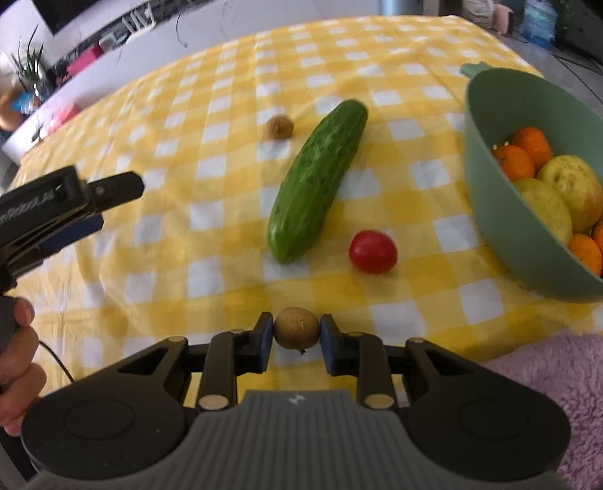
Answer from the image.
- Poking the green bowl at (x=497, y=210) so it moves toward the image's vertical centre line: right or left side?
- Right.
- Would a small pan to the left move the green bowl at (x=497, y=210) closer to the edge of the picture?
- Yes.
